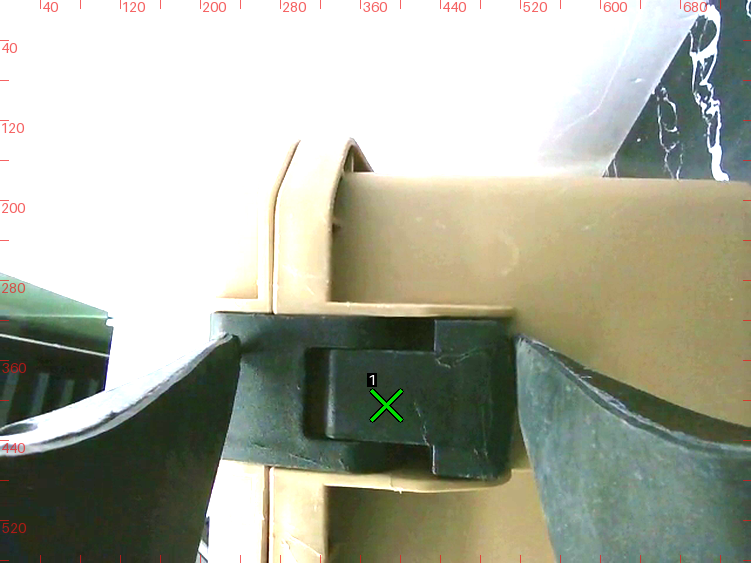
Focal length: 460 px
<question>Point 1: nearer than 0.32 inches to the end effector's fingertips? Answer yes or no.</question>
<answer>No.</answer>
